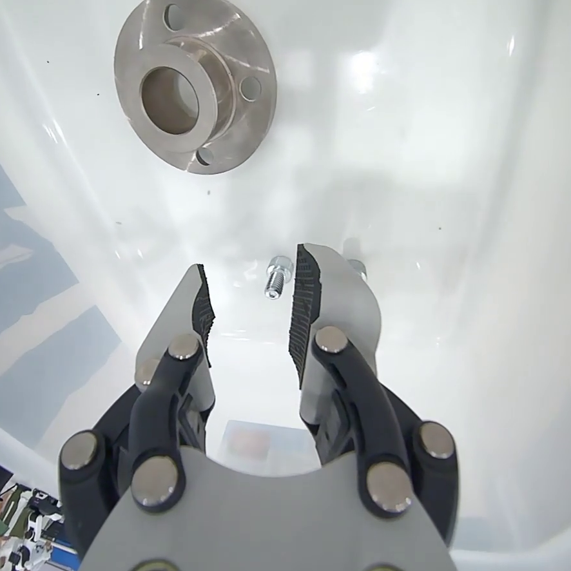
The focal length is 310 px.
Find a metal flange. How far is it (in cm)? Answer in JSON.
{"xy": [195, 78], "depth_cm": 8.5}
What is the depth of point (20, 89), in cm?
12.1
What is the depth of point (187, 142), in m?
0.097
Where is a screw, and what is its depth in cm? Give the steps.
Position in the image: (281, 268)
Edges: (272, 299), (283, 256)
Size in the image = √((283 - 272)² + (299 - 256)²) = 44 px
True size ≈ 2.2 cm
Distance = focal length × true size / size in the image = 310 × 2.2 / 44 = 15.5 cm
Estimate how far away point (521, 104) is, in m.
0.092
